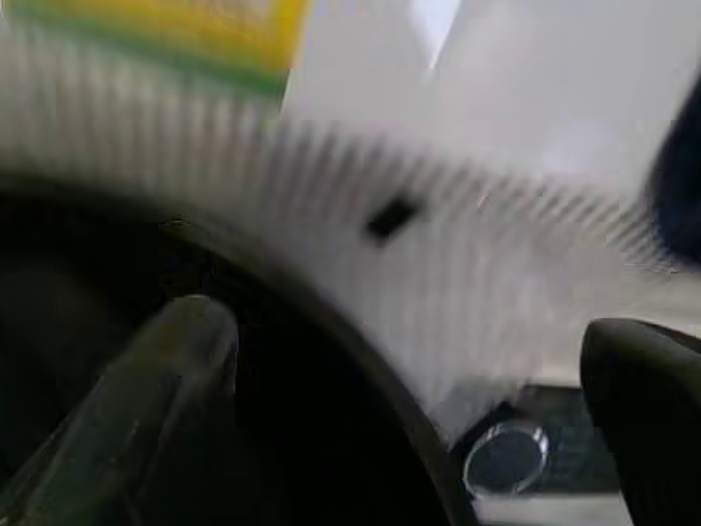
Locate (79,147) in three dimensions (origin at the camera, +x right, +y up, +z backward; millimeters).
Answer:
(-88, 37, -215)

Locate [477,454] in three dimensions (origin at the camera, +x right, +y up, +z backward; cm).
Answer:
(7.1, -10.8, -36.0)

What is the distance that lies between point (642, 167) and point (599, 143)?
0.023m

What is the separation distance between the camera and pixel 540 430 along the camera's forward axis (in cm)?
35.7

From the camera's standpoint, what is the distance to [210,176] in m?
0.225

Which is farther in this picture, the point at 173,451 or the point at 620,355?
the point at 620,355

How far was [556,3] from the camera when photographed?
196mm

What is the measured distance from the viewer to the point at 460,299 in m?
0.268

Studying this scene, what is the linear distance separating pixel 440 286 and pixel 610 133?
0.085 meters

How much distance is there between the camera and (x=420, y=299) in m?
0.265

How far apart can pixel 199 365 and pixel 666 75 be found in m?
0.198

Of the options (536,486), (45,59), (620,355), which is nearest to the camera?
(620,355)

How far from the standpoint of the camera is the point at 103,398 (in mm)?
70

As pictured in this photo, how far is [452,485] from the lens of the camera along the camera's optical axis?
0.194 m

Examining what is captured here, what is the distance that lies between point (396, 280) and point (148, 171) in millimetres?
101

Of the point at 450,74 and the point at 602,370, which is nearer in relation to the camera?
the point at 602,370

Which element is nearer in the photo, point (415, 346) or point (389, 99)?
point (389, 99)

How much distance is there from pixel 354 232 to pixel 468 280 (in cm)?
5.3

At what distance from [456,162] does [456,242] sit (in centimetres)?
3.5

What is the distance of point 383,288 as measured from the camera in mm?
260

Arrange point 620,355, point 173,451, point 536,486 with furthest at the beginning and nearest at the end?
1. point 536,486
2. point 620,355
3. point 173,451

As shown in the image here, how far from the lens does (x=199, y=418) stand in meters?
0.075

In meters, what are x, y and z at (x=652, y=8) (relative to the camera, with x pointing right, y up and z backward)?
(0.092, 0.077, -0.200)
